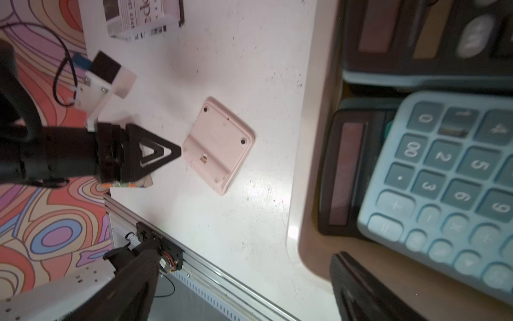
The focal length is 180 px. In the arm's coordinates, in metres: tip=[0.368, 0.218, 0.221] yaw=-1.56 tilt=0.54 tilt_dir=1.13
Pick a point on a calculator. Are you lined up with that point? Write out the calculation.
Calculator: at (437, 209)
Spot straight below the gripper: (314, 165)
Gap right in the image ≈ 0.102 m
Gap up in the image ≈ 0.010 m (as if seen from straight overhead; perspective puts the point's pixel below the landing spot)
Image right, in the arm's axes = (cos(yaw), sin(yaw)) = (cos(-1.56), sin(-1.56)) = (0.011, -1.000)
Image up, in the arm's axes = (-sin(yaw), cos(yaw)) = (1.000, 0.011)
Move = gap right * image right + gap up * image up = 0.102 * (0.011, -1.000) + 0.010 * (1.000, 0.011) = (0.011, -0.102) m
New position = tip + move = (0.368, 0.218) + (0.011, -0.102) = (0.379, 0.116) m
Distance to move = sqrt(0.011^2 + (-0.102)^2) = 0.103 m
Lined up (within 0.02 m)? 0.103 >= 0.02, so no
